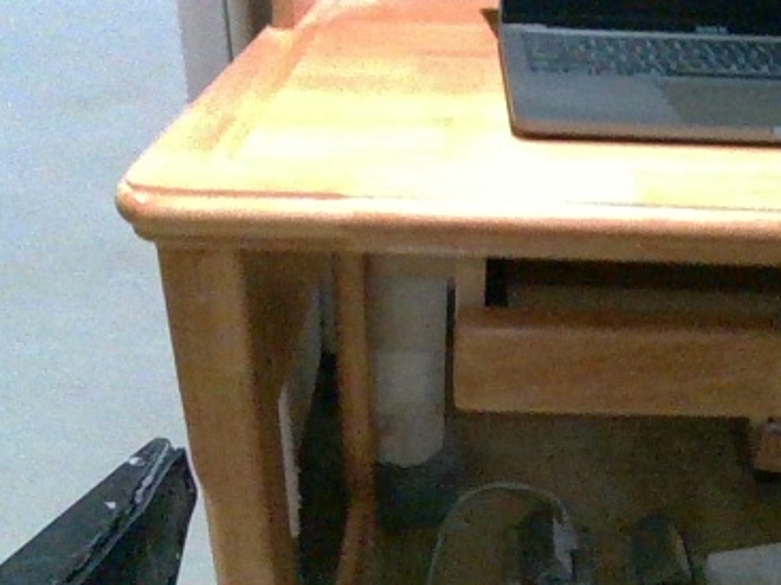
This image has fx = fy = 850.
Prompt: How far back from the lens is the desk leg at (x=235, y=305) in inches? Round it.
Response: 16

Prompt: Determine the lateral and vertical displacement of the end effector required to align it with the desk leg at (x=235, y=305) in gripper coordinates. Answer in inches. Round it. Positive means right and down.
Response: (-5, 5)

